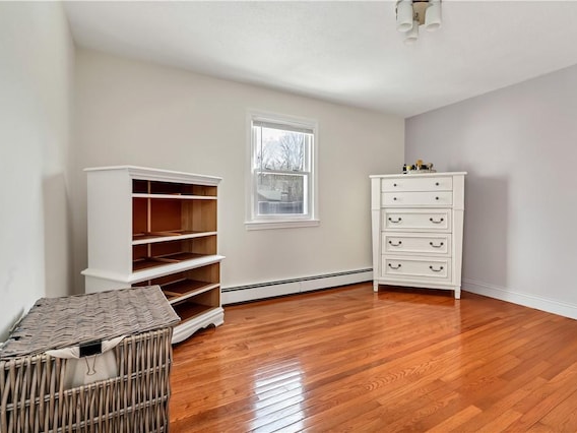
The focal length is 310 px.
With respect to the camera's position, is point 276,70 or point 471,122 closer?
point 276,70

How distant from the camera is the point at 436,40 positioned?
2.36 meters

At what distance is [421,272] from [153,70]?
11.1 feet

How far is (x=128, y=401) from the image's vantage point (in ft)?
3.22

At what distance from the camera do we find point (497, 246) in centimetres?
337

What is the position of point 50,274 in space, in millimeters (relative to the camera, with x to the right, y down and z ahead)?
(-1232, 303, 1675)

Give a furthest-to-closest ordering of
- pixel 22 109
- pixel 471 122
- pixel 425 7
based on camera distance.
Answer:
pixel 471 122
pixel 425 7
pixel 22 109

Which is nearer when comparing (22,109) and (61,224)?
(22,109)

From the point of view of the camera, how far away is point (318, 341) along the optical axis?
234 centimetres

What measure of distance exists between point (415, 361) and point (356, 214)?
226 cm

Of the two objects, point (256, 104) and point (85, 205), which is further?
point (256, 104)

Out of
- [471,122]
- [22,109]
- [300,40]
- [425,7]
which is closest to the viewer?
[22,109]

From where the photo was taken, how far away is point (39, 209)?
147cm

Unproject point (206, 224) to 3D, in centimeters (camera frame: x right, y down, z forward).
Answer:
(-71, 7, 277)

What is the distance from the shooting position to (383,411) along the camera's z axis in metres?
1.52

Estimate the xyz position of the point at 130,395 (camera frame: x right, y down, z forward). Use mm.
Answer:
(-486, 553, 988)

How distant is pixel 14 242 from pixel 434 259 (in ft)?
11.4

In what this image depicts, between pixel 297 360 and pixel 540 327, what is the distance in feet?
6.88

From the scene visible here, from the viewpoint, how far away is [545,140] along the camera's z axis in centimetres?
295

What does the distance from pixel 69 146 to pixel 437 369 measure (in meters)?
2.85

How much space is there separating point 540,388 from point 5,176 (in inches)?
103

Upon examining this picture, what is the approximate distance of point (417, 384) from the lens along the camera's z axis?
174 centimetres

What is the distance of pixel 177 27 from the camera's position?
2.26m
